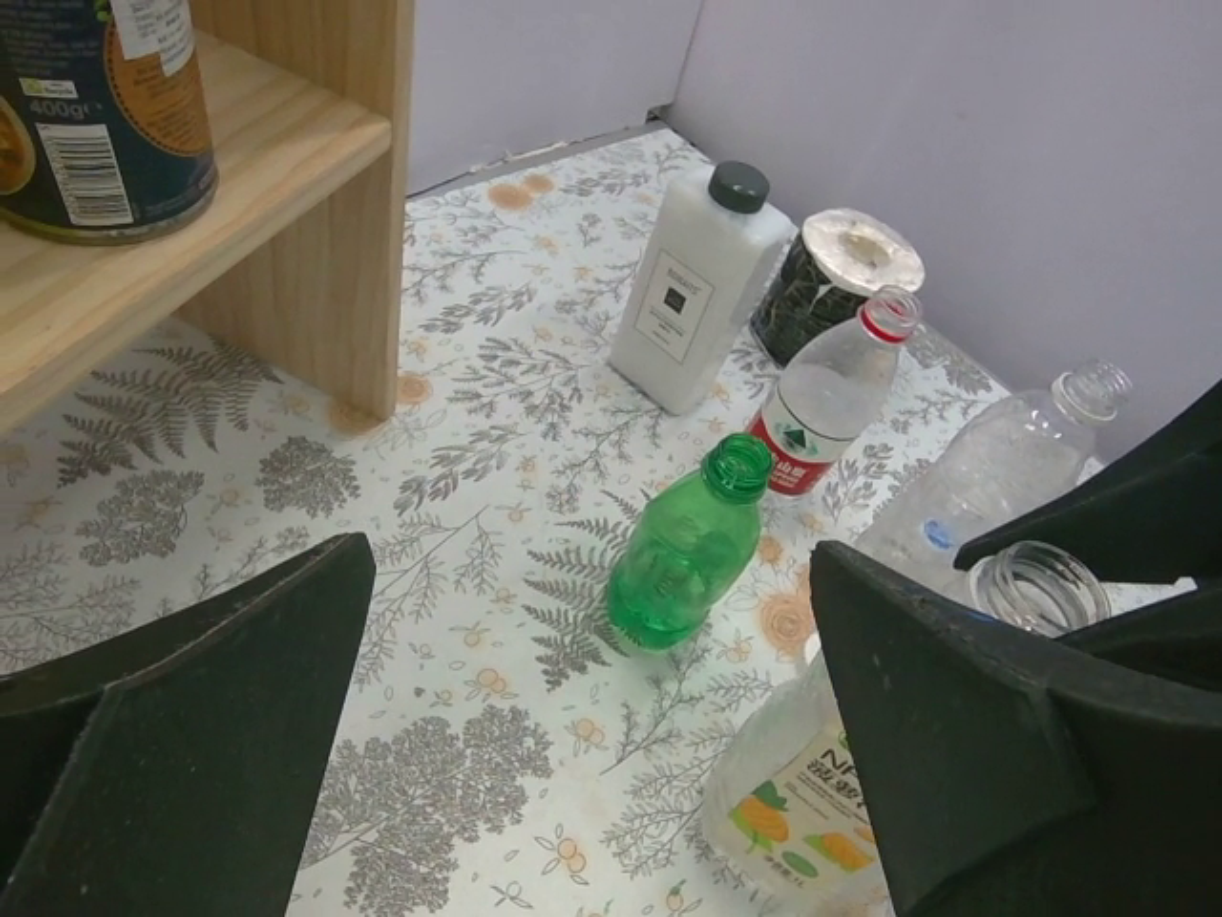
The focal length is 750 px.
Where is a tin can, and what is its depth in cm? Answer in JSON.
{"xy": [107, 163], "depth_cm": 22.8}
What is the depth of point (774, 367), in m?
0.627
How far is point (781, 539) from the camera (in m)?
0.519
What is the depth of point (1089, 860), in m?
0.066
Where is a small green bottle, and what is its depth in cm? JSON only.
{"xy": [694, 543], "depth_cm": 35.9}
